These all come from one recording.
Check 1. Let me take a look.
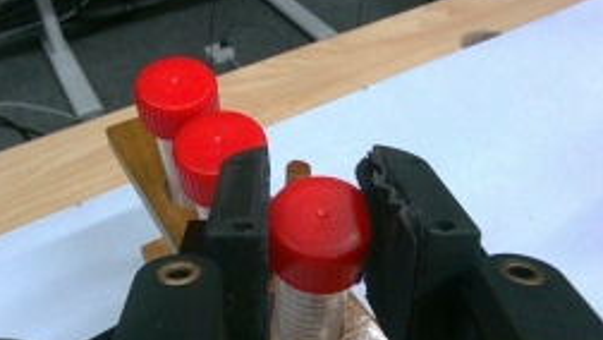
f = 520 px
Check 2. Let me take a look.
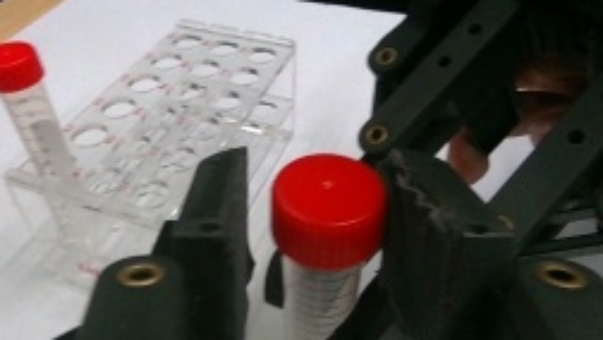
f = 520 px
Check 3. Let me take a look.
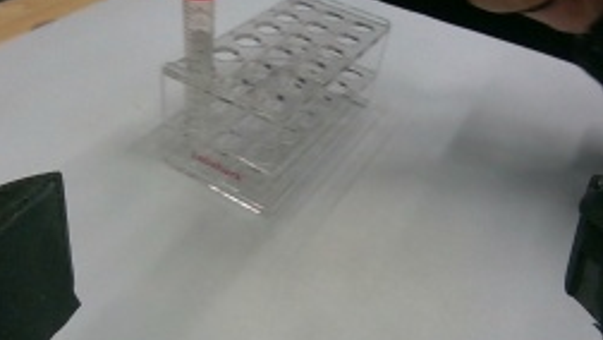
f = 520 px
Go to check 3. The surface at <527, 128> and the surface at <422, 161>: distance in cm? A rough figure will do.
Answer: 11 cm
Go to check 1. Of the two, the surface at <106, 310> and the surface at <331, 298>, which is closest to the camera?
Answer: the surface at <331, 298>
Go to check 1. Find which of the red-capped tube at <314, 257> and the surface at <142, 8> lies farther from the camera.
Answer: the surface at <142, 8>
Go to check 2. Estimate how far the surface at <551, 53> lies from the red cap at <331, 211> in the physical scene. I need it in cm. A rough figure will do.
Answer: 9 cm
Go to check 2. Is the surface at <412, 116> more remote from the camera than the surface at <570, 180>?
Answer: yes
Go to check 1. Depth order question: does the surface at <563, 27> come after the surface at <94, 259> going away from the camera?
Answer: yes
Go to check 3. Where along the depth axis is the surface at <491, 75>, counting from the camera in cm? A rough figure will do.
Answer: 49 cm
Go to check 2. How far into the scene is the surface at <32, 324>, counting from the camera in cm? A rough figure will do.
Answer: 24 cm
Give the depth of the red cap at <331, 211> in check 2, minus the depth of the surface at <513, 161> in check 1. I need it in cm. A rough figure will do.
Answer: -22 cm
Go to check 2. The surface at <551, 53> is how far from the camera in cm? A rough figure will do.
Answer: 14 cm
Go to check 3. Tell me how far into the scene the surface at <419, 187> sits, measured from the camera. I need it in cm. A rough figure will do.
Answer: 36 cm
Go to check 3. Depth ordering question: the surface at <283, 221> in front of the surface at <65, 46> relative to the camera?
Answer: yes
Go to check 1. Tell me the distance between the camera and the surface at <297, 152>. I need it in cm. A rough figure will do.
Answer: 31 cm
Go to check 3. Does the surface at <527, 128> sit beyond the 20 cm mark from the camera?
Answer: yes
